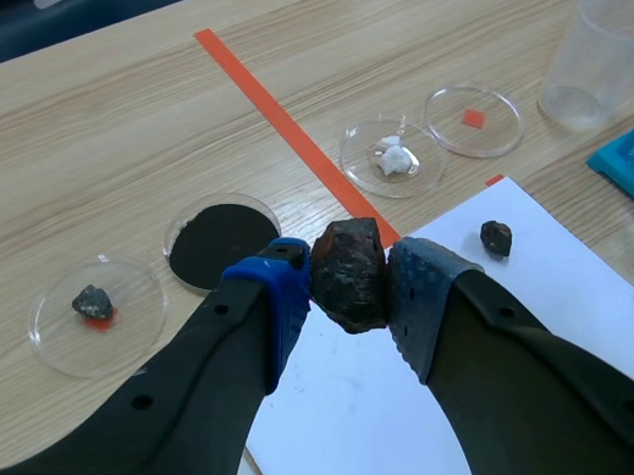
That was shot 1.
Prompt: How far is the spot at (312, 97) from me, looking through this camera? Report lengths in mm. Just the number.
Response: 469

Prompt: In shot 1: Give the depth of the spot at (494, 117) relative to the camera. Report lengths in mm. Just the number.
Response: 460

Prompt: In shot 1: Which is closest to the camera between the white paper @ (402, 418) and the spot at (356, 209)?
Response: white paper @ (402, 418)

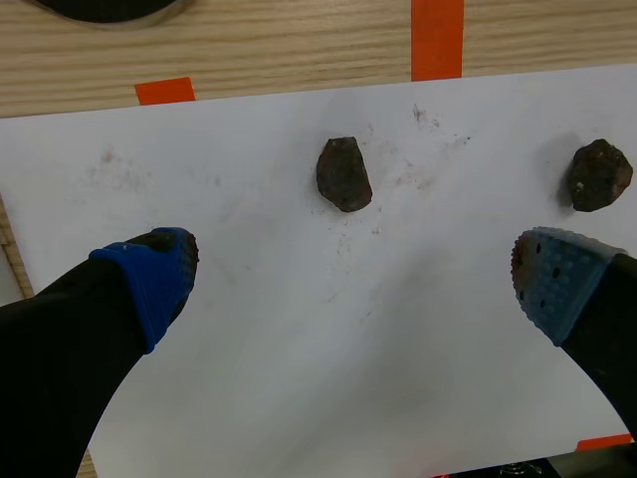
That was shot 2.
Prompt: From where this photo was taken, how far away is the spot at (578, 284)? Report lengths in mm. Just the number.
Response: 84

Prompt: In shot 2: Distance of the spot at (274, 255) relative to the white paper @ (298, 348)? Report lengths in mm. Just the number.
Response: 47

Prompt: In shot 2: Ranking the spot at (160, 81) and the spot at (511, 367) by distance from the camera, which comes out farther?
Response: spot at (511, 367)

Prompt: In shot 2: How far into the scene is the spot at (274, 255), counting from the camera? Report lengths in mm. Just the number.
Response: 167

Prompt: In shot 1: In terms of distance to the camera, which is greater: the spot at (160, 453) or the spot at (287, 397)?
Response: spot at (287, 397)

